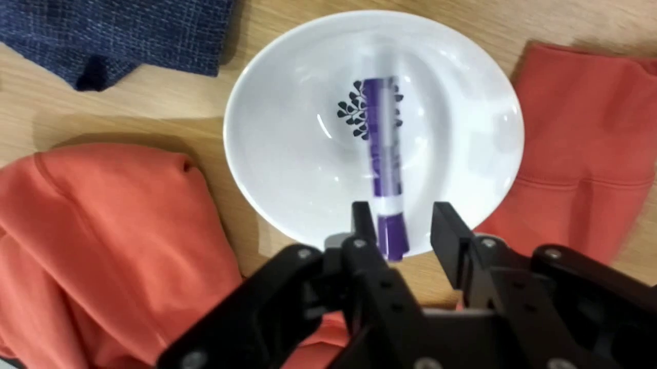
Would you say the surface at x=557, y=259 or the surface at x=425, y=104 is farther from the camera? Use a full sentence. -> For the surface at x=557, y=259 versus the surface at x=425, y=104, the deeper object is the surface at x=425, y=104.
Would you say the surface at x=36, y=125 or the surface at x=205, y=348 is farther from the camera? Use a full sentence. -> For the surface at x=36, y=125 versus the surface at x=205, y=348, the deeper object is the surface at x=36, y=125.
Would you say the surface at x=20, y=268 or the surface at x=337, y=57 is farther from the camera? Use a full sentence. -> For the surface at x=20, y=268 versus the surface at x=337, y=57, the deeper object is the surface at x=20, y=268.
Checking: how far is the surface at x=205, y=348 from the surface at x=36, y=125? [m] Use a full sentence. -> The surface at x=36, y=125 lies at a distance from the surface at x=205, y=348 of about 0.286 metres.
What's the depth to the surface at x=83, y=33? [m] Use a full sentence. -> Looking through the camera, the surface at x=83, y=33 is about 0.196 metres away.
